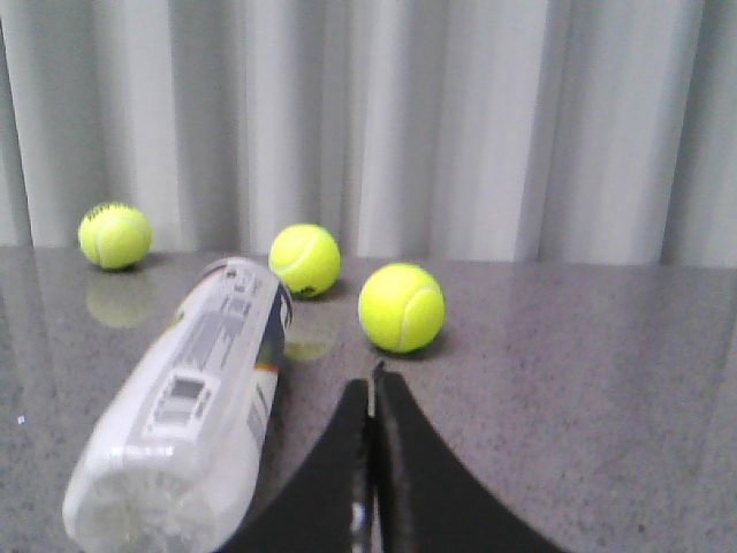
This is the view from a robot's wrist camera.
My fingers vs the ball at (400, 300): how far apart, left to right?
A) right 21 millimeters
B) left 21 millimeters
A)
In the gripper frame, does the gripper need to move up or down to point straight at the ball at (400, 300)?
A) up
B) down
B)
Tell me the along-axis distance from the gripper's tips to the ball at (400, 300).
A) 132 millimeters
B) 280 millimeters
B)
